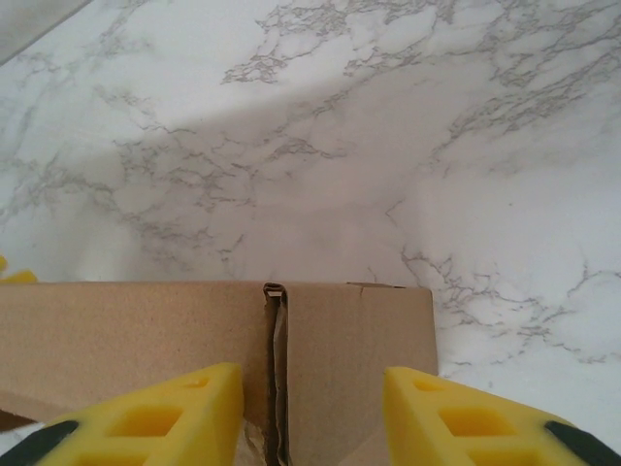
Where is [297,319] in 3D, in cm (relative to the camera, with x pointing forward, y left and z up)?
(9.7, 0.3, -2.1)

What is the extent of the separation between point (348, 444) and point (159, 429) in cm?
6.4

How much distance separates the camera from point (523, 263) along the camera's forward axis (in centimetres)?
20.2

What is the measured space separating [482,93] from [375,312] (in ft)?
0.512

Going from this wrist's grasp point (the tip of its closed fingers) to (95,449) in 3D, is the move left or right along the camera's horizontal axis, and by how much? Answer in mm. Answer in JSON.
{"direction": "left", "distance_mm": 33}

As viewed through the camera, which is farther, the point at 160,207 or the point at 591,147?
the point at 160,207

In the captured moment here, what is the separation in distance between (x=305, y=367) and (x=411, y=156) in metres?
0.176

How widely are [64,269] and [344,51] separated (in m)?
0.375

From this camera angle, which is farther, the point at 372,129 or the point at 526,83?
the point at 372,129

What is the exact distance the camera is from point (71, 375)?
132 mm

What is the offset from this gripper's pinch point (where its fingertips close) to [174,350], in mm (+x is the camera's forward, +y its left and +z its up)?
(15, 39, 3)

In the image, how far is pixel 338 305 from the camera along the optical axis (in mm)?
116

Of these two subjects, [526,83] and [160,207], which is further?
[160,207]

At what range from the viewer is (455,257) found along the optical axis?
0.220m

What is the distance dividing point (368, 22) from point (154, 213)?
24.2 centimetres

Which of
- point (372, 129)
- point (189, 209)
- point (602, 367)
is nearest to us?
point (602, 367)

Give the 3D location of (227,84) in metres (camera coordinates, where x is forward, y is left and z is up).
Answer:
(0.323, 0.070, 0.128)

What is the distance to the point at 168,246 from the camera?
0.341 meters

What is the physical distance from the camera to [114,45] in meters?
0.414

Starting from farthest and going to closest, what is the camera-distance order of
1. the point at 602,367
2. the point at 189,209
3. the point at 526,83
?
the point at 189,209 > the point at 526,83 > the point at 602,367

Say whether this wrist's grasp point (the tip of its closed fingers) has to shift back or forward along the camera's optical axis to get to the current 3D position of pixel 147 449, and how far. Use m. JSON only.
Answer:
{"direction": "back", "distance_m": 0.036}

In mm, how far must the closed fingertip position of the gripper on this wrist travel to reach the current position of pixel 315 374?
8

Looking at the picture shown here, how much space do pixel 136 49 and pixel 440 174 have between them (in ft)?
1.129

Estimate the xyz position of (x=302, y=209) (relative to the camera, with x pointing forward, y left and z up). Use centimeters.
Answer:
(27.5, 0.6, 1.9)

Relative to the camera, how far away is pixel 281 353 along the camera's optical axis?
0.092 meters

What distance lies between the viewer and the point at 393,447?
0.274 feet

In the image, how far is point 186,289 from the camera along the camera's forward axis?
4.27 inches
